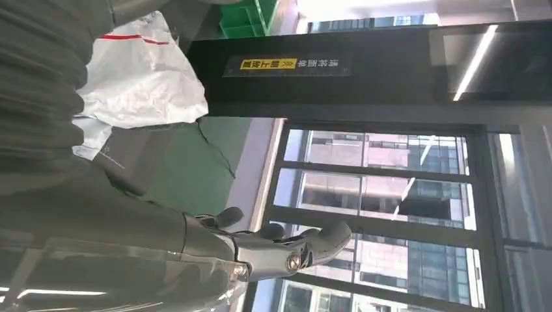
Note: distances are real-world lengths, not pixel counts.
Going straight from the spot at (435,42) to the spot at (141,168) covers 19.0 in.
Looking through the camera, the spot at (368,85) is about 15.4 in away.
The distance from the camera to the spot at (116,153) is 16.0 in.
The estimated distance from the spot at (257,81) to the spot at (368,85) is 6.6 in.
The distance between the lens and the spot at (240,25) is 26.0 in.
